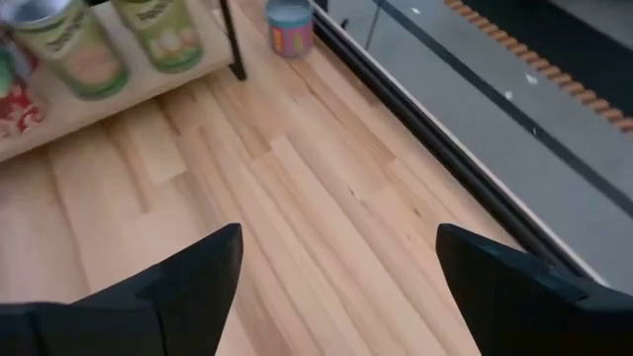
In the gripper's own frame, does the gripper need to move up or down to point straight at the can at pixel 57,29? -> up
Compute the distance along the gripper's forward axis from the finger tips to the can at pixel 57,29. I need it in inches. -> roughly 8.9 inches
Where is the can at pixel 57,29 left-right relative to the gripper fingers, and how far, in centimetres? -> left by 24.6 centimetres
